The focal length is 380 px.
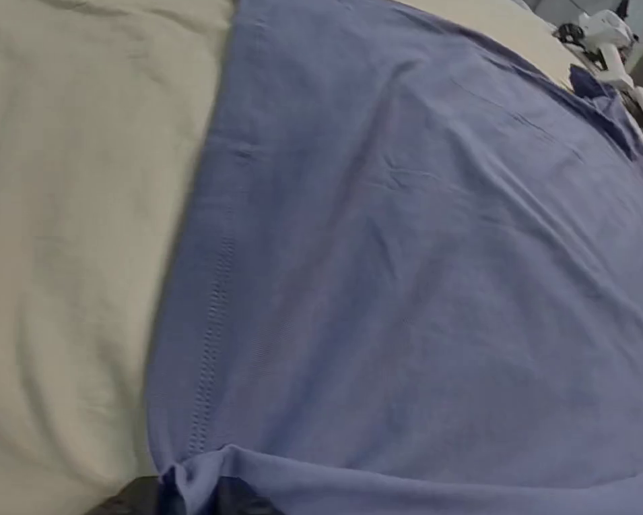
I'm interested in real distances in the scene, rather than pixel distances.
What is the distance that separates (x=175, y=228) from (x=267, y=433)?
8.2cm

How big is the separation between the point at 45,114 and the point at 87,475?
0.17 metres

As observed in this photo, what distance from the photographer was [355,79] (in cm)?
23.8

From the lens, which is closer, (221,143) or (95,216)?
(95,216)

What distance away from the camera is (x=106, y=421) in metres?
0.09

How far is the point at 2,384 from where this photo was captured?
0.278ft

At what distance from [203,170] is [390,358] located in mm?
107

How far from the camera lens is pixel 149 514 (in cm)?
7.0

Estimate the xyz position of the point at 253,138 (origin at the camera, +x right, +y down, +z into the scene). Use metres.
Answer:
(-0.029, -0.057, 0.175)

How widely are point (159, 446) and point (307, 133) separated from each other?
157mm

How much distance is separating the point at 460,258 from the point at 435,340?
4.7 centimetres

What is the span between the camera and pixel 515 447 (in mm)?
144

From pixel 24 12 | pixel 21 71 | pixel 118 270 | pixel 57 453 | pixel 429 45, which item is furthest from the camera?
pixel 429 45

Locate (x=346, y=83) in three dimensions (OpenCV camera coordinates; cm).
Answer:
(2.1, -10.8, 23.1)

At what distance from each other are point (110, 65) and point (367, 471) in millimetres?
238

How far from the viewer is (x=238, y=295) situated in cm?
13.1

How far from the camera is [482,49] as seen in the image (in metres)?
0.38

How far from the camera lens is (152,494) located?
0.08 metres

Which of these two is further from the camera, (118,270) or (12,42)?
(12,42)

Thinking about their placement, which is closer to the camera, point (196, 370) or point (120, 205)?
point (196, 370)

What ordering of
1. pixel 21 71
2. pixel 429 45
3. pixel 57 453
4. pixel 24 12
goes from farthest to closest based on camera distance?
pixel 429 45 → pixel 24 12 → pixel 21 71 → pixel 57 453

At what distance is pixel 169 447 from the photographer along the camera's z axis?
0.320 feet

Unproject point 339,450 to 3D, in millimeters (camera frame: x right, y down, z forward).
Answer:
(9, 63, 117)
